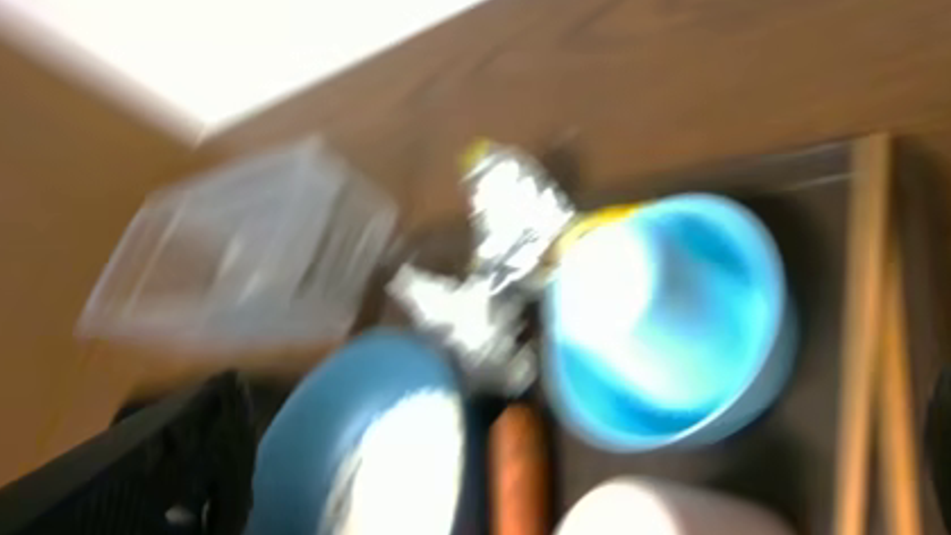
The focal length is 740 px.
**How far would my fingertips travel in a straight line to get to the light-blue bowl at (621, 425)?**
244 millimetres

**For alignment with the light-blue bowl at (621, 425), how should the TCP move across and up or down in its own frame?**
20 millimetres right, then 169 millimetres down

